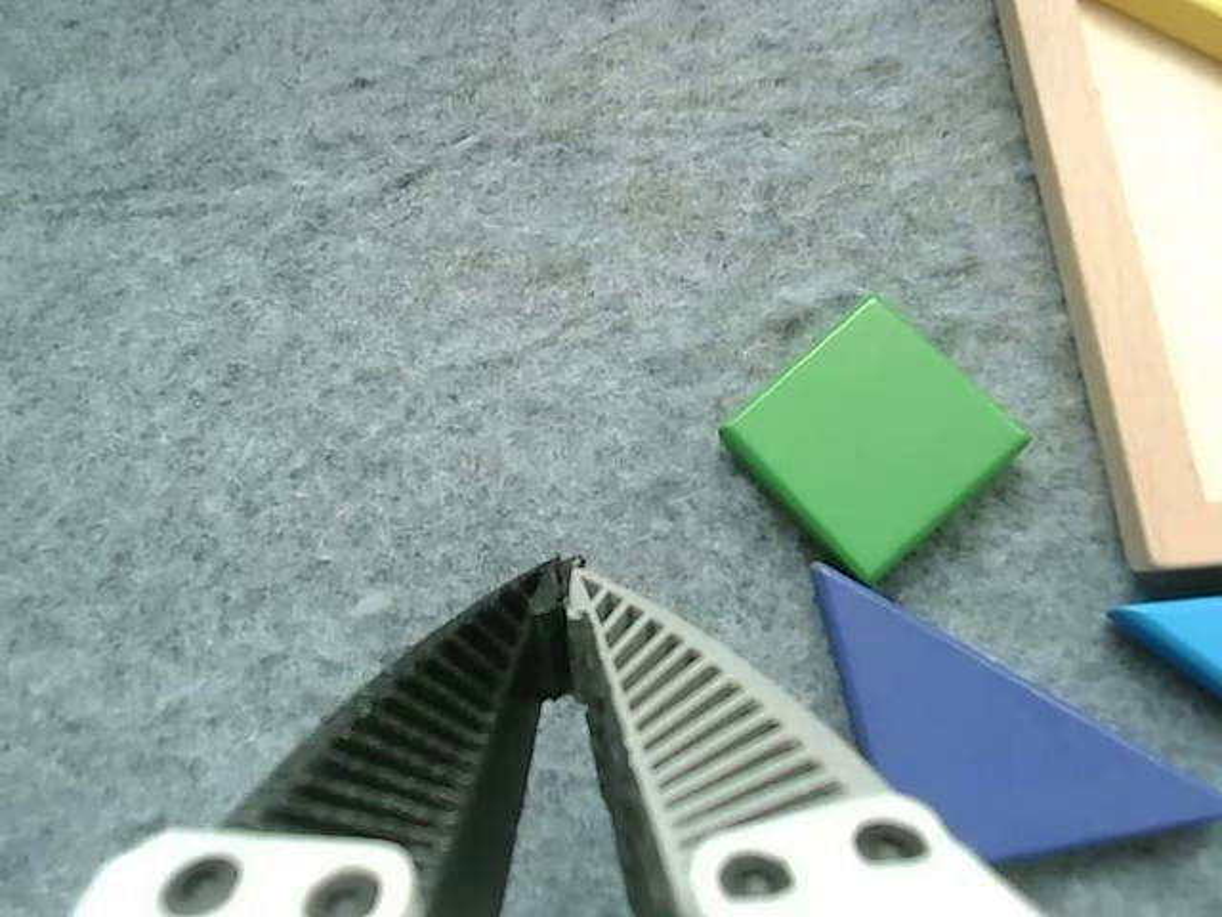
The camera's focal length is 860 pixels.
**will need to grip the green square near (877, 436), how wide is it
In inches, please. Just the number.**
1.4

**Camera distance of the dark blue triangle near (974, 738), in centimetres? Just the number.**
12.4

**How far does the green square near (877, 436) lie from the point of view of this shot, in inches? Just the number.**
5.4

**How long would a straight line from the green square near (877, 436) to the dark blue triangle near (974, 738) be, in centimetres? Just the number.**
4.7

